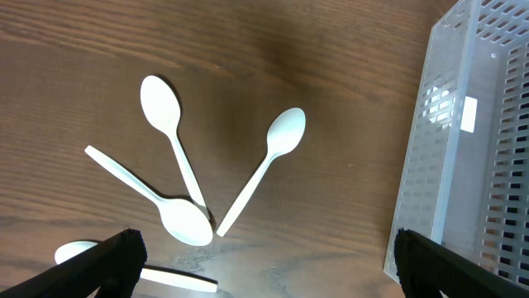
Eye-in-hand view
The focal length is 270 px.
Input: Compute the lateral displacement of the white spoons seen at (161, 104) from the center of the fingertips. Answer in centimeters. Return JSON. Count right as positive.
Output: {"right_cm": -11.6}
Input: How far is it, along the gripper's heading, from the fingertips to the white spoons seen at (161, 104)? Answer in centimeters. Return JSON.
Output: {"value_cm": 21.7}
